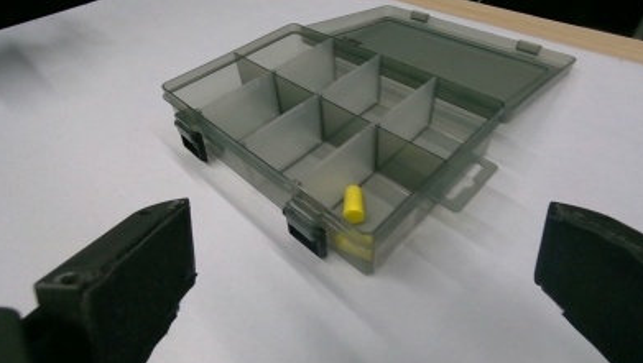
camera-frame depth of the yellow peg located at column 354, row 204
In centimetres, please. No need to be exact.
21 centimeters
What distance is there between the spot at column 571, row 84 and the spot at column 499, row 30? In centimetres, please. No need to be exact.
11 centimeters
